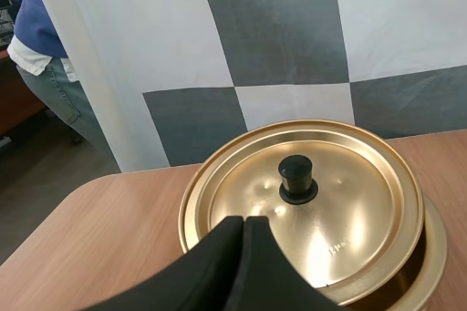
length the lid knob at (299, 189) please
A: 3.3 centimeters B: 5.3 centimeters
A
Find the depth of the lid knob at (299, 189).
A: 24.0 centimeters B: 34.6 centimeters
A
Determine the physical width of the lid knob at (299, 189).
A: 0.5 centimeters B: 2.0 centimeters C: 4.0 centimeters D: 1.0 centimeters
B
